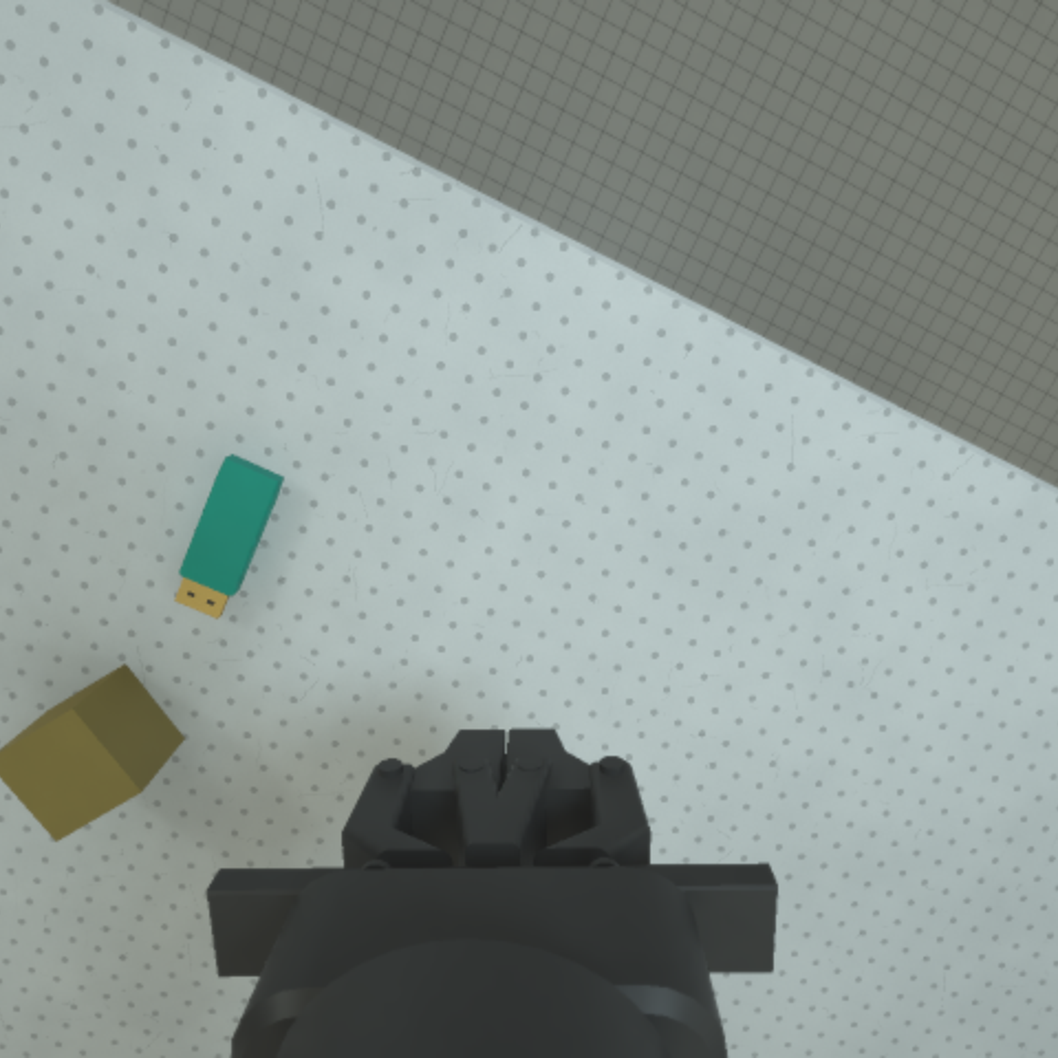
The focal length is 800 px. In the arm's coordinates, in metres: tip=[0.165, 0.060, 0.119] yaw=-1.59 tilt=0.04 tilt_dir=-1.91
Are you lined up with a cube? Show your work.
Cube: at (89, 752)
Where the gripper would land: (511, 618)
Gap right in the image ≈ -0.121 m
Gap up in the image ≈ -0.025 m
Image right, in the arm's axes = (cos(yaw), sin(yaw)) = (cos(-1.59), sin(-1.59)) = (-0.019, -1.000)
Image up, in the arm's axes = (-sin(yaw), cos(yaw)) = (1.000, -0.019)
Move = gap right · image right + gap up · image up = -0.121 · (-0.019, -1.000) + (-0.025) · (1.000, -0.019) = (-0.023, 0.121) m
New position = tip + move = (0.165, 0.060) + (-0.023, 0.121) = (0.142, 0.181) m
Length of the move = √((-0.023)² + 0.121²) = 0.123 m
Lined up (within 0.02 m)? 0.123 ≥ 0.02, so no
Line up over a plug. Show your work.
Plug: at (228, 534)
Where the gripper would land: (511, 618)
Gap right in the image ≈ -0.084 m
Gap up in the image ≈ 0.031 m
Image right, in the arm's axes = (cos(yaw), sin(yaw)) = (cos(-1.59), sin(-1.59)) = (-0.019, -1.000)
Image up, in the arm's axes = (-sin(yaw), cos(yaw)) = (1.000, -0.019)
Move = gap right · image right + gap up · image up = -0.084 · (-0.019, -1.000) + 0.031 · (1.000, -0.019) = (0.033, 0.083) m
New position = tip + move = (0.165, 0.060) + (0.033, 0.083) = (0.198, 0.143) m
Length of the move = √(0.033² + 0.083²) = 0.089 m
Lined up before moving (within 0.02 m)? 0.089 ≥ 0.02, so no
